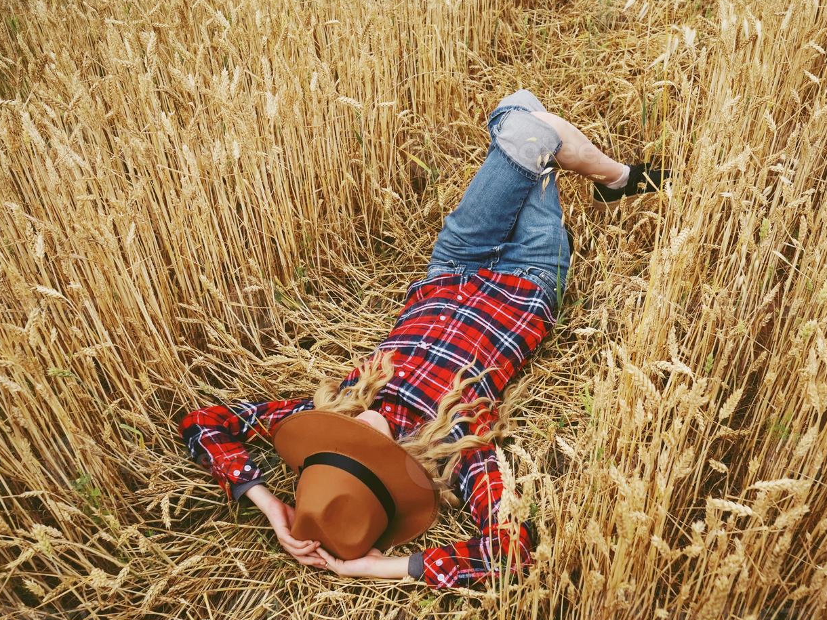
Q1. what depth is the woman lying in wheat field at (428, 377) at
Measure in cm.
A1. 162.3

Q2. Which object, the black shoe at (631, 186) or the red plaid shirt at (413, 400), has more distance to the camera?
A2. black shoe

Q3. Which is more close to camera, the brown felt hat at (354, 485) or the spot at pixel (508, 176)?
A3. brown felt hat at (354, 485)

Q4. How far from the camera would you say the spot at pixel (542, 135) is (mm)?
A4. 1721

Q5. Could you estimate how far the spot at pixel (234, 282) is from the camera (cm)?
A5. 181.1

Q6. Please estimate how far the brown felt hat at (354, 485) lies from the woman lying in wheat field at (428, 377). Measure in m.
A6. 0.317

